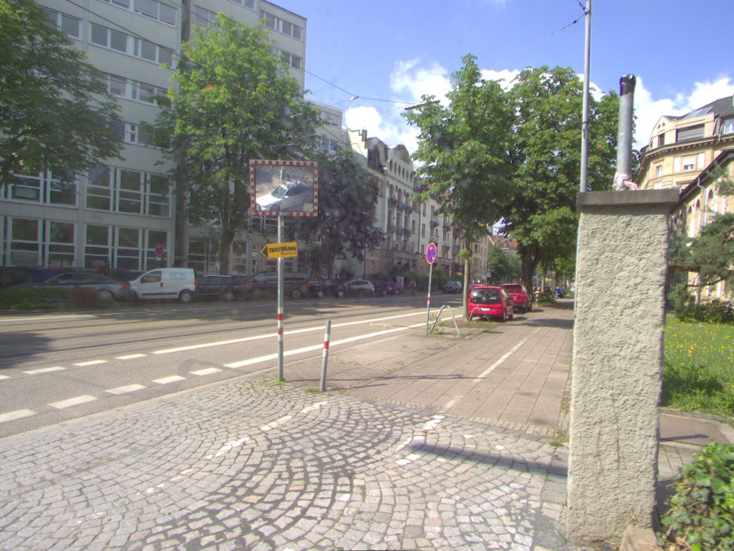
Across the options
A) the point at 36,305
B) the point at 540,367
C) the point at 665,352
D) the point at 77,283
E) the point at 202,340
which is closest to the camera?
the point at 665,352

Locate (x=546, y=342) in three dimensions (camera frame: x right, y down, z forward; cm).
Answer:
(474, 170, 1181)

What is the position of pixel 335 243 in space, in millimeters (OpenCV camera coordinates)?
(-2800, -2695, 39793)

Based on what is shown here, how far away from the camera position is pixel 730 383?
19.8ft

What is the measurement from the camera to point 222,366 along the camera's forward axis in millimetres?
7820

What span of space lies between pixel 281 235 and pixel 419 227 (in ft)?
137

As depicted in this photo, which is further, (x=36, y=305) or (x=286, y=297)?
(x=286, y=297)

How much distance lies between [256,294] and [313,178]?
78.6ft

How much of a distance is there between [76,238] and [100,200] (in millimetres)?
5672

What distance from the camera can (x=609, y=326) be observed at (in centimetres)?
252

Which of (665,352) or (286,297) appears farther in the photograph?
(286,297)

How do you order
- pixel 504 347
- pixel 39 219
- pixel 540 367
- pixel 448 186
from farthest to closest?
pixel 39 219
pixel 448 186
pixel 504 347
pixel 540 367

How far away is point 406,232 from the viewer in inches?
2757

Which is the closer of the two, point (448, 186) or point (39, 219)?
point (448, 186)

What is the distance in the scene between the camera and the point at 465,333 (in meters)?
13.9

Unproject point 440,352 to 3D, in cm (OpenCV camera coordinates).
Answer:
(162, 161, 978)

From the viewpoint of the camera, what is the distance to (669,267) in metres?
2.38

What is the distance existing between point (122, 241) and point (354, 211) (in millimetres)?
17769

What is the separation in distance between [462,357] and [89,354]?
277 inches

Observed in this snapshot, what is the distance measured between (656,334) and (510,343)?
950 centimetres

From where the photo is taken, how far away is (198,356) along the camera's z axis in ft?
27.5

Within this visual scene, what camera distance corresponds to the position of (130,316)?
14.6 metres

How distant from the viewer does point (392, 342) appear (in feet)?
37.6
